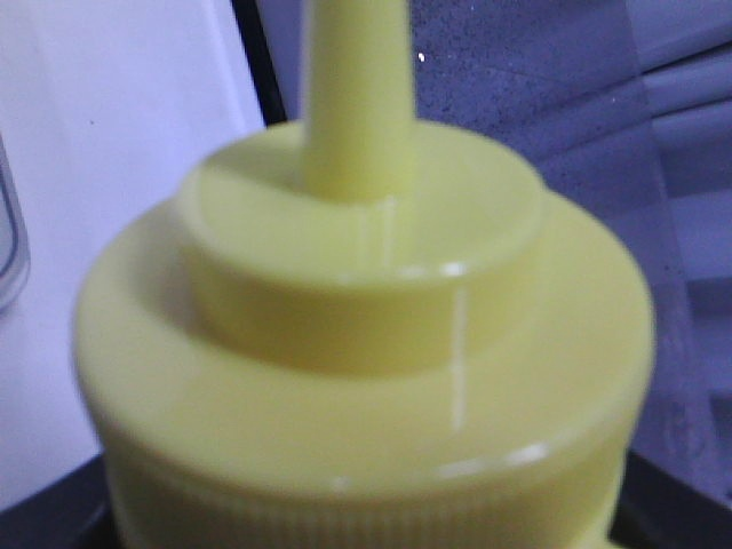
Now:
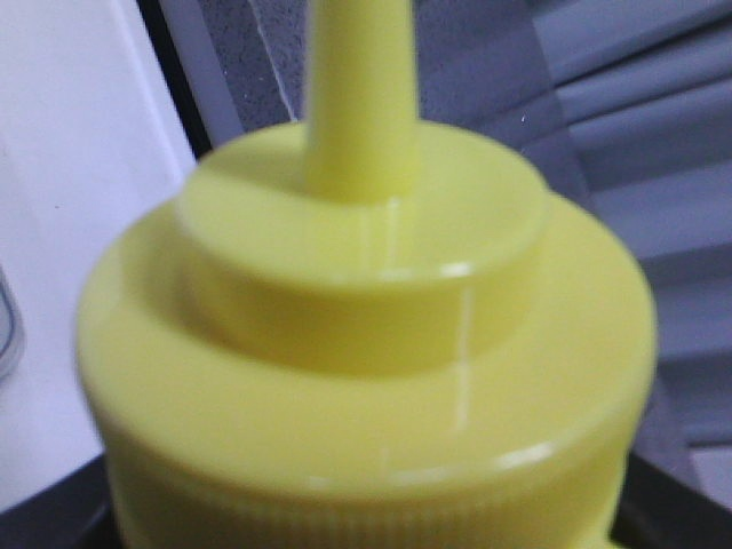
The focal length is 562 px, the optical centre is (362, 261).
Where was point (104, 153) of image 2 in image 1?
[153, 67]
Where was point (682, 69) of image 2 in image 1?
out of view
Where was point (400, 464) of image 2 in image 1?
moved
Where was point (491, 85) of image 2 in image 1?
[582, 60]
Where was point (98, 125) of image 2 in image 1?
[150, 32]
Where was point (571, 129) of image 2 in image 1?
[654, 123]
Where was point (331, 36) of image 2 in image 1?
moved
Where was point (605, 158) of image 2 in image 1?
[686, 163]
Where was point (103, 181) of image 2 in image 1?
[149, 98]
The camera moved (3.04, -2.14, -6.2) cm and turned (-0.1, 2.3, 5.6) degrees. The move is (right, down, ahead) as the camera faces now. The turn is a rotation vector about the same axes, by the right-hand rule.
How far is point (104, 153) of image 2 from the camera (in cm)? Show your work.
Match in image 1: (153, 67)
Lens distortion: small
With the camera's turn undone = (153, 67) rotated by (0.1, -2.3, -5.6) degrees = (108, 85)
Disparity in y = 85 - 153 = -68 px
Pixels from centre = 85 - 261 = -176 px
Depth = (focal length * move down - pixels from centre * move ahead) / disparity = (562 * (-2.14) - (-176) * (-6.2)) / (-68) = (-1202.68 - 1091.2) / (-68) = -2293.88 / (-68) = 33.7 cm
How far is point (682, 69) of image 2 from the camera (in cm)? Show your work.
Match in image 1: out of view, so can't triangulate
Depth by eye ≈ 75.7 cm
